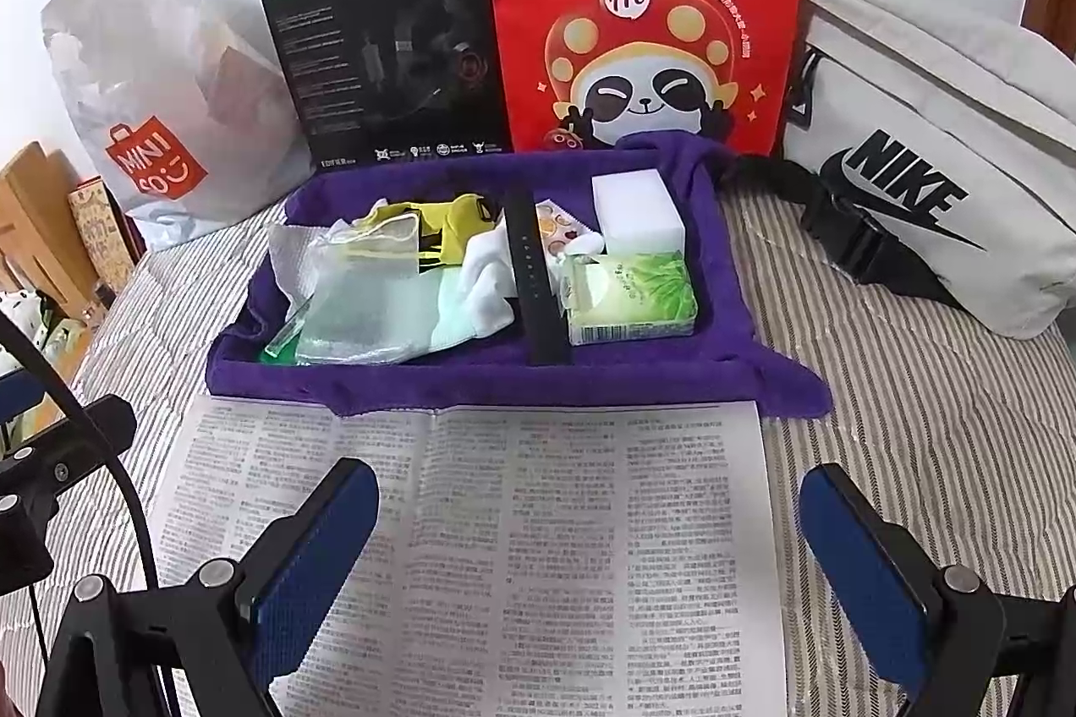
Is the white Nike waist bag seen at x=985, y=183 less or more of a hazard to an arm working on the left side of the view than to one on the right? less
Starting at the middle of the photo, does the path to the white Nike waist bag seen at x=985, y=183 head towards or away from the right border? towards
